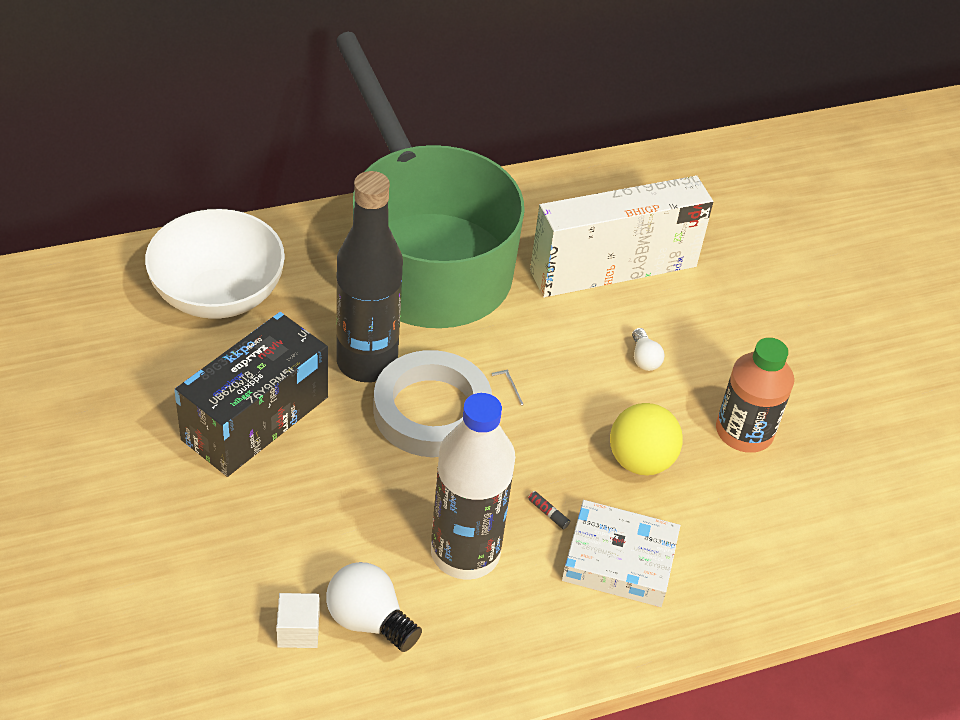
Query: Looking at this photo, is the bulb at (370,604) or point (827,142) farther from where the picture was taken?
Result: point (827,142)
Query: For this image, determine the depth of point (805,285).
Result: 156cm
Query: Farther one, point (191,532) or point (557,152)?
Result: point (557,152)
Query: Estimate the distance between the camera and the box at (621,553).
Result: 129cm
